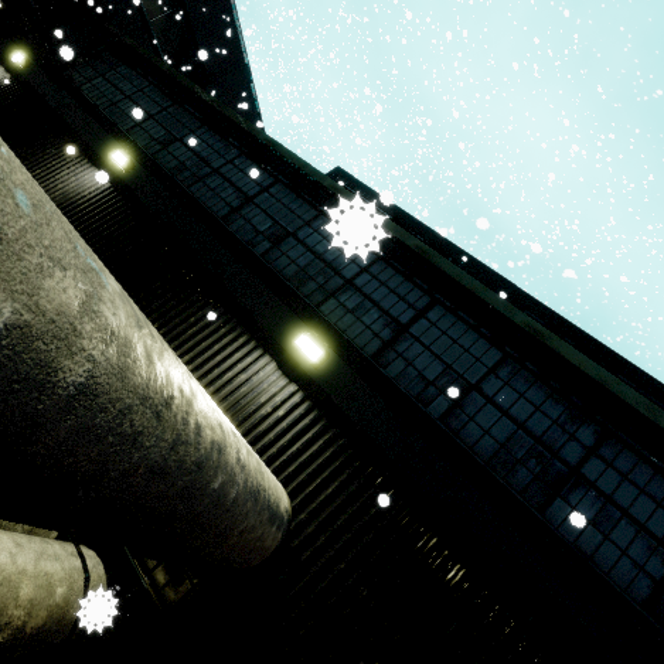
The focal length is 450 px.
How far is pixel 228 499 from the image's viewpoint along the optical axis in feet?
10.4

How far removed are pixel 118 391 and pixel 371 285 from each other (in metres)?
5.67

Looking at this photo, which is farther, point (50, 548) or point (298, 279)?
point (298, 279)

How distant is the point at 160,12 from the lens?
17910mm

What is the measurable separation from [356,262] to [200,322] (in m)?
2.65

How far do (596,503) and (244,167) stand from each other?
25.5 feet

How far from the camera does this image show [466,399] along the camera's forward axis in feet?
20.0

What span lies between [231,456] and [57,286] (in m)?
2.01

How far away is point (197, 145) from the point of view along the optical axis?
921 cm

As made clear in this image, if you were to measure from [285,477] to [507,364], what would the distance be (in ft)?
10.9

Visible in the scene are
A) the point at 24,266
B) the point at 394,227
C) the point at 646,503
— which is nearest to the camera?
the point at 24,266

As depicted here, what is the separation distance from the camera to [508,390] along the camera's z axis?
6120 mm

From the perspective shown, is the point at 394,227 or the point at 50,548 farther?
the point at 394,227

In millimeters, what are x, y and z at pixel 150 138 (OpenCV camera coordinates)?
(-3954, -4238, 9472)

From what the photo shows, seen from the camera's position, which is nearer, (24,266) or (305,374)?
(24,266)

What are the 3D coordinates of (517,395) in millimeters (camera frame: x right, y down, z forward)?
(2408, 814, 6078)

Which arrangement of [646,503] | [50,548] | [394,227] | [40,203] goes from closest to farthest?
[40,203] < [50,548] < [646,503] < [394,227]

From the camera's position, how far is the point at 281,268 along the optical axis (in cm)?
742

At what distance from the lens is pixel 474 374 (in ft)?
20.5

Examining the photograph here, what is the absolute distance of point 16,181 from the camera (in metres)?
1.21

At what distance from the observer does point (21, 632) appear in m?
3.83

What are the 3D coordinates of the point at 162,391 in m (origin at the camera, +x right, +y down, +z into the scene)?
(-0.77, 0.27, 2.05)

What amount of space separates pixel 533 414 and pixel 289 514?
3.27 meters
